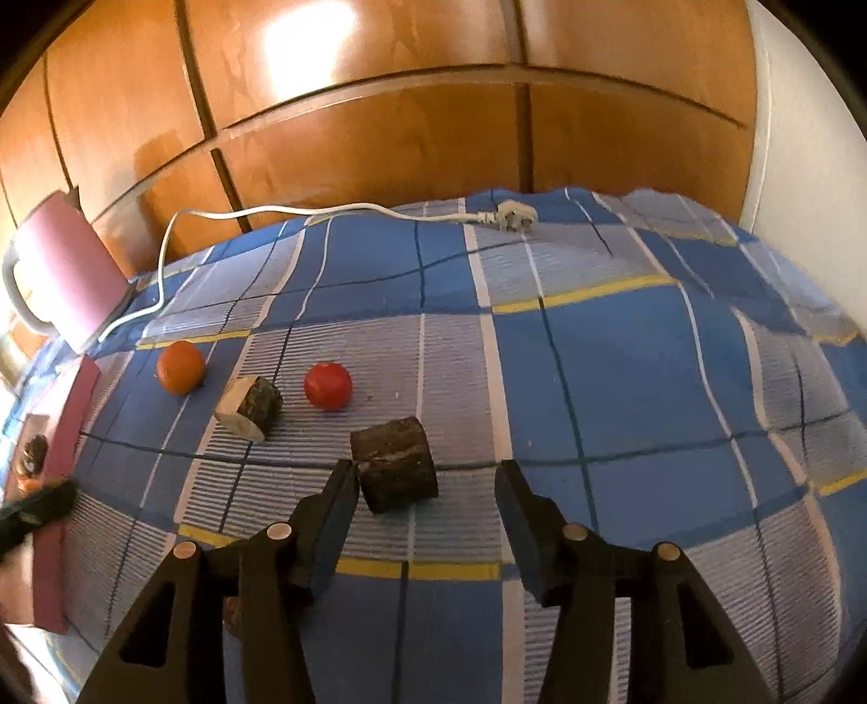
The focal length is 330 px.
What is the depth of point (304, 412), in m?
0.172
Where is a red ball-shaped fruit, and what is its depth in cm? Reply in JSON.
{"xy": [326, 382], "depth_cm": 15.9}
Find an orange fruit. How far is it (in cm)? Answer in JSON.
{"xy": [182, 363], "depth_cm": 18.1}
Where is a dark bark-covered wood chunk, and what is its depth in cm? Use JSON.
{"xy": [393, 458], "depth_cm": 11.0}
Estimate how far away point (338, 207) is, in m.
0.321
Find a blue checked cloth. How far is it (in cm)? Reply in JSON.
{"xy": [670, 382], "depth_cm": 14.9}
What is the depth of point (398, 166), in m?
0.332
